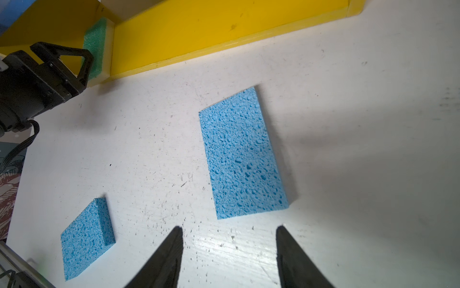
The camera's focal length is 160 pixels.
Prompt: Put a dot at the midpoint of the blue sponge at (248, 191) and the green sponge at (98, 43): is the blue sponge at (248, 191) to the dot's left or right?
Response: right

Prompt: Which way would a fan aimed from the blue sponge at (248, 191) at the green sponge at (98, 43) push the air, left or right as seen by the camera?
Response: left

Prompt: Suppose the green sponge at (98, 43) and the blue sponge at (248, 191) were shifted, keeping their distances from the camera, so it looked straight through both. Which would be at the back, the blue sponge at (248, 191) or the green sponge at (98, 43)?
Response: the green sponge

Prompt: Does `assert z(the blue sponge at (248, 191)) <= z(the green sponge at (98, 43))` pass, with z the distance along the camera's optical axis?
Response: yes

Prompt: To drag a selection box from the center of the blue sponge at (248, 191) to the center of the green sponge at (98, 43) in top-origin pixel coordinates, would the y displacement be negative or positive?
Response: negative

